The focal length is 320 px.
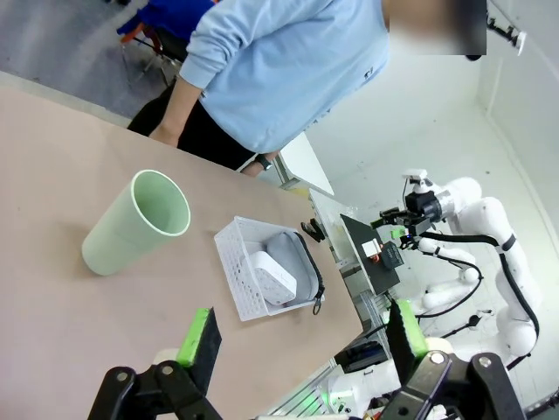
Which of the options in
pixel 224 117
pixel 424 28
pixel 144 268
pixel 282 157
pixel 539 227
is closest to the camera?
pixel 144 268

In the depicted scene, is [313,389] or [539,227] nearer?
[313,389]

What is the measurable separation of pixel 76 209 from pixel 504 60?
325.1cm

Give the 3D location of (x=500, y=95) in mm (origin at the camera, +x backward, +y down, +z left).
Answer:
(-2504, -1207, -2235)

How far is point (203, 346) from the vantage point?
0.12 m

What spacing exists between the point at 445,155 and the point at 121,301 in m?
3.45

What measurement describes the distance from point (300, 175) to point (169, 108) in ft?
2.70

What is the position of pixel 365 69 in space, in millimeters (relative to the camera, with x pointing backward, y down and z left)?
(-753, -381, -225)

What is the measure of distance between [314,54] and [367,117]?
7.320 feet

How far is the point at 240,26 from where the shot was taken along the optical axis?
0.56 m

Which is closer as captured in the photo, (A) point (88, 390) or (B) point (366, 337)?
(A) point (88, 390)

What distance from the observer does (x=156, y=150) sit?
64.2 centimetres

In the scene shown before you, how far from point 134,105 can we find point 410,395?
2.43 metres

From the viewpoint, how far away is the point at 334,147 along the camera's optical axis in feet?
9.82

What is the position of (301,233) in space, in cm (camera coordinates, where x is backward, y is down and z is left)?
(-110.4, 6.4, -7.6)

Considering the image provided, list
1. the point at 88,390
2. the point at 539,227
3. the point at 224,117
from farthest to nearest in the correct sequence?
the point at 539,227
the point at 224,117
the point at 88,390

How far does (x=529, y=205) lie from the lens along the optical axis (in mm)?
2483

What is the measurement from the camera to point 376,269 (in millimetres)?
2067

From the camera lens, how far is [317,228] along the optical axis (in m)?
1.16

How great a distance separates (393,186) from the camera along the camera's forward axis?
3.33 meters

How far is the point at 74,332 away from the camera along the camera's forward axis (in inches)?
12.66

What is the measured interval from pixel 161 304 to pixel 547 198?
3363 mm

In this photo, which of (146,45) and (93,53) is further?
(146,45)
